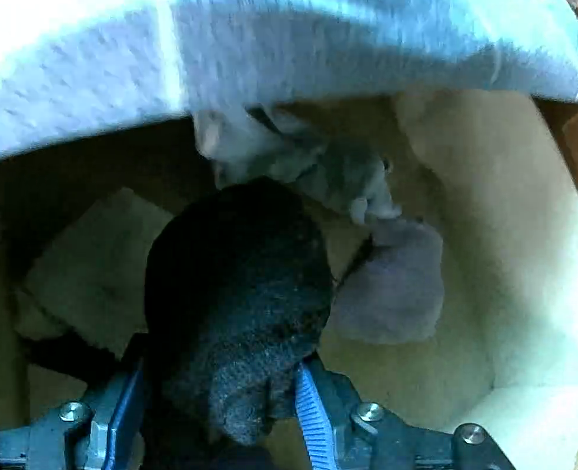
depth at the surface at <17, 438>: 5.8 cm
distance from camera to the surface at <297, 455>: 20.7 cm
direct distance the surface at <373, 296>–the surface at <48, 445>: 21.1 cm
est. distance the surface at <397, 186> to the surface at <297, 455>: 22.0 cm
